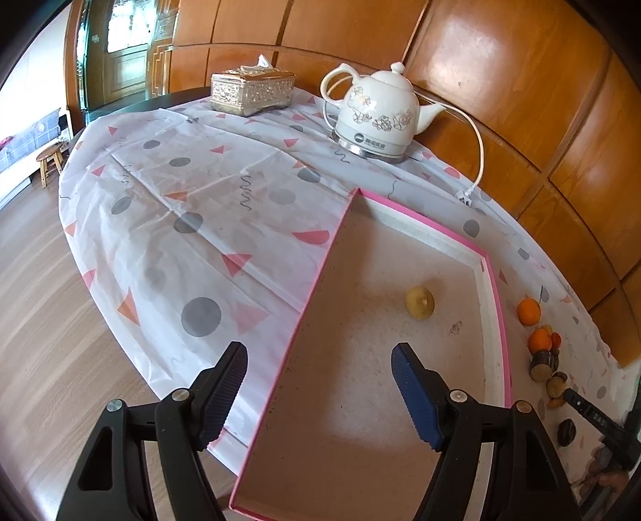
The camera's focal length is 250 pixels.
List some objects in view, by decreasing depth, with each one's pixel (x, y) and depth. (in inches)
- kettle base: [354, 148]; 15.7 in
- ornate tissue box: [244, 91]; 14.4 in
- white floral electric kettle: [381, 114]; 13.2 in
- round yellow-brown object: [420, 303]; 7.6 in
- pink-edged shallow box: [335, 438]; 5.2 in

